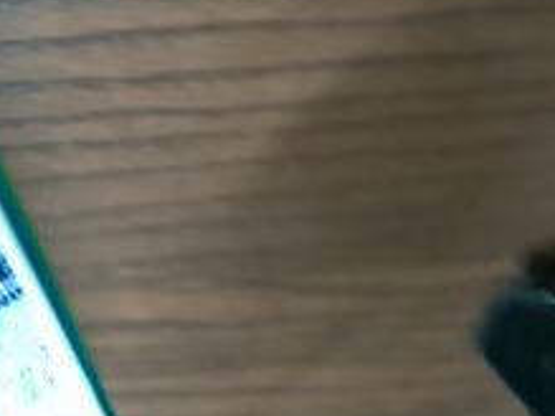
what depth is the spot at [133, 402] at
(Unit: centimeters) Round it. Roughly 22 centimeters.
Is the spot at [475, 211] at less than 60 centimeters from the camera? yes
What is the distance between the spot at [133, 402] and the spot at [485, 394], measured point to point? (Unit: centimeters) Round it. It comes to 15 centimeters.
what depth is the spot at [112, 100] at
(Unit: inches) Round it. Somewhere near 7 inches.
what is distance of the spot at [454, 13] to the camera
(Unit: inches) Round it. It's 9 inches away.
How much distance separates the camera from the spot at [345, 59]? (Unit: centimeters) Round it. Close to 22 centimeters.
